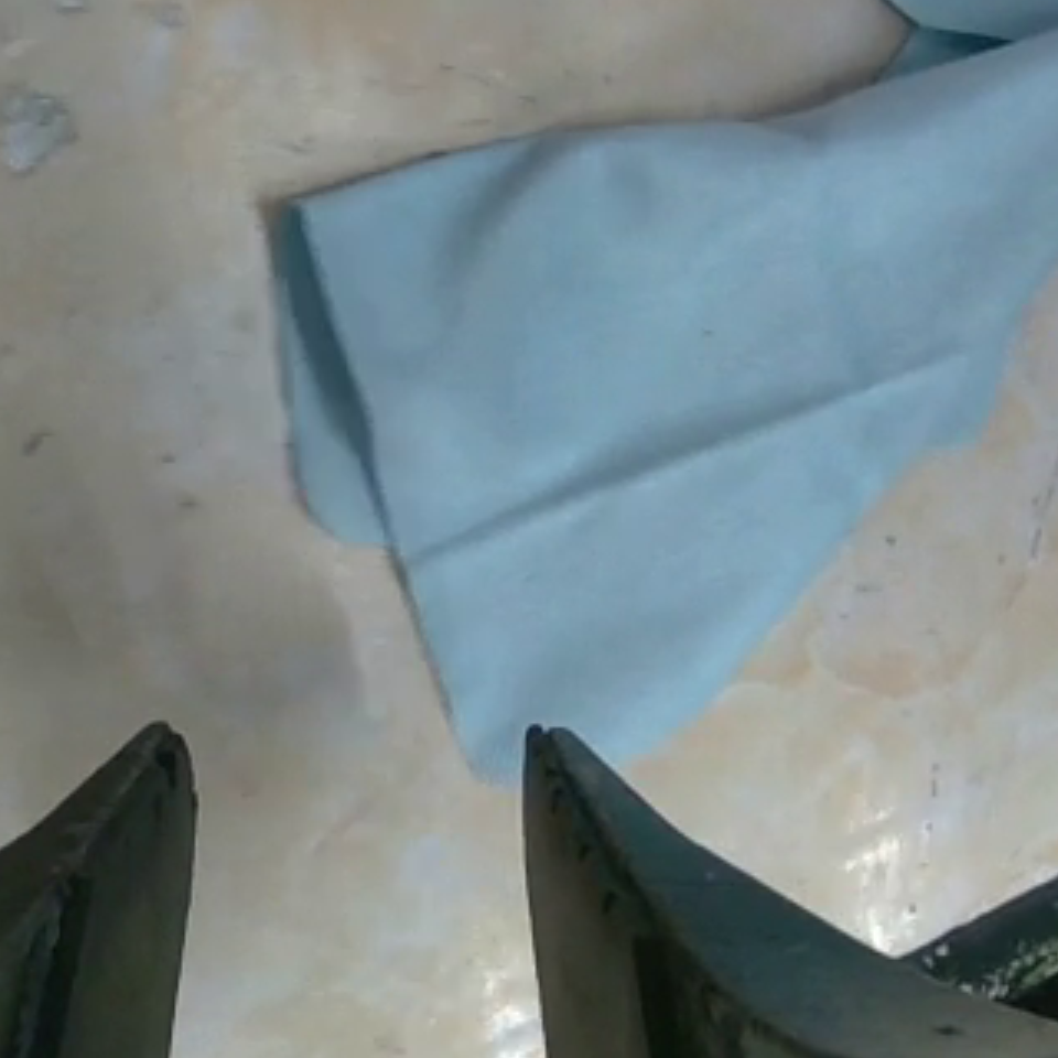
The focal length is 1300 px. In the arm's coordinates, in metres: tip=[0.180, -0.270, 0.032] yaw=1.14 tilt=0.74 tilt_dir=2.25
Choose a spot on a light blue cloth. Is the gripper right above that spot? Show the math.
Light blue cloth: pixel (610, 378)
Going straight down, the gripper lands at: (295, 708)
Offset right in the picture ≈ 0.043 m
Offset up in the picture ≈ 0.042 m
Picture right, in the arm's axes = (cos(yaw), sin(yaw)) = (cos(1.14), sin(1.14)) = (0.418, 0.909)
Picture up, in the arm's axes = (-sin(yaw), cos(yaw)) = (-0.909, 0.418)
Move = offset right × picture right + offset up × picture up = 0.043 × (0.418, 0.909) + 0.042 × (-0.909, 0.418) = (-0.020, 0.057) m
Goal = tip + move = (0.180, -0.270) + (-0.020, 0.057) = (0.160, -0.213) m
Length of the move = √((-0.020)² + 0.057²) = 0.060 m
Lined up (within 0.02 m)? 0.060 ≥ 0.02, so no
